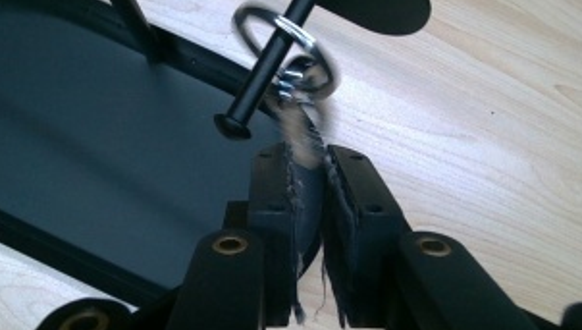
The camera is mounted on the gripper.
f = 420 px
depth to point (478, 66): 11.8 inches
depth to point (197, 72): 10.9 inches
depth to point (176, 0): 11.3 inches
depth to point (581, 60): 12.0 inches
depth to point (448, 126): 11.5 inches
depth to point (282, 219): 3.2 inches
